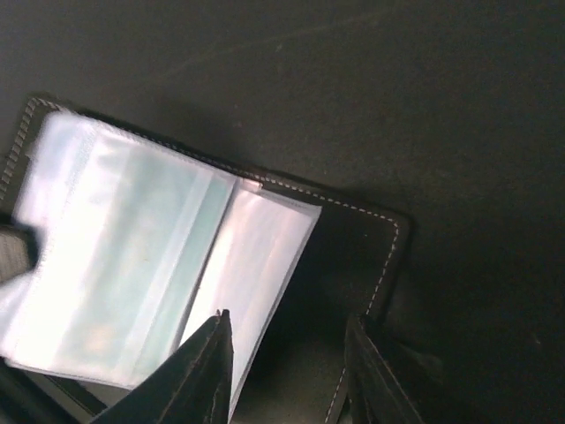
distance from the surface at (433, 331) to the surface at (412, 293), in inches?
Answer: 0.5in
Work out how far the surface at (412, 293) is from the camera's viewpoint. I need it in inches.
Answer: 4.5in
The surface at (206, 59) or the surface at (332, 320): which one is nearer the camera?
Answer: the surface at (332, 320)
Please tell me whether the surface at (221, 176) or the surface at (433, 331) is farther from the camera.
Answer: the surface at (221, 176)
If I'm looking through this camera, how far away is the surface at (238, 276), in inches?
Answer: 5.3in
